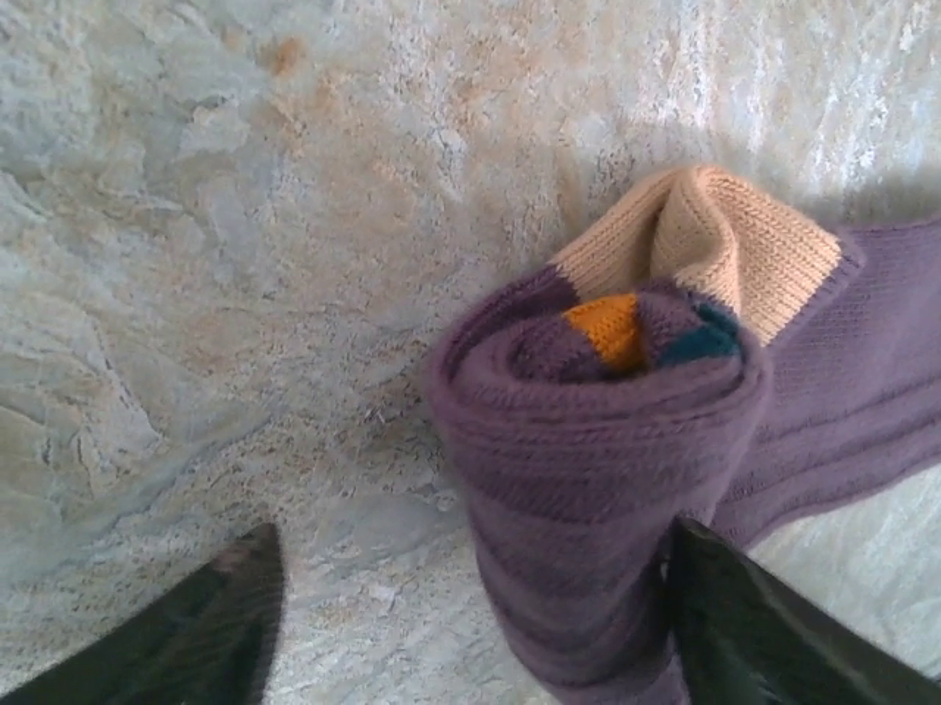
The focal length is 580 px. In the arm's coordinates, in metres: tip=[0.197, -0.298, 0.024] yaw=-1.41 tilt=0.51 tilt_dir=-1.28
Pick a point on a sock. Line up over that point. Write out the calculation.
Sock: pixel (603, 441)
Going straight down, the gripper lands at: (476, 553)
Gap right in the image ≈ 0.010 m
Gap up in the image ≈ 0.028 m
Image right, in the arm's axes = (cos(yaw), sin(yaw)) = (cos(-1.41), sin(-1.41)) = (0.160, -0.987)
Image up, in the arm's axes = (-sin(yaw), cos(yaw)) = (0.987, 0.160)
Move = gap right × image right + gap up × image up = 0.010 × (0.160, -0.987) + 0.028 × (0.987, 0.160) = (0.029, -0.005) m
Target = tip + move = (0.197, -0.298) + (0.029, -0.005) = (0.226, -0.303) m
Distance to move = √(0.029² + (-0.005)²) = 0.029 m
Lined up before moving (within 0.02 m)? 0.029 ≥ 0.02, so no
